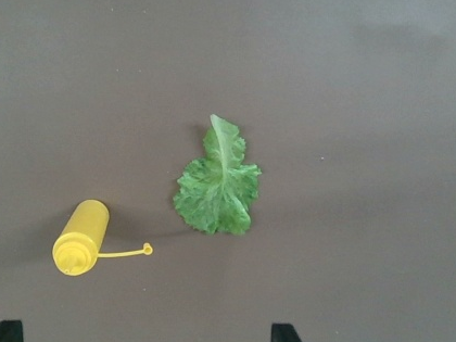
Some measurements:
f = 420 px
**To keep the leaf from colliding with the yellow squeeze bottle near 78,245, which sideways direction in the image should it not be moved, right or left?**
left

**To push the leaf closer to the yellow squeeze bottle near 78,245, which way in the camera image should the gripper shove it, right or left?**
left

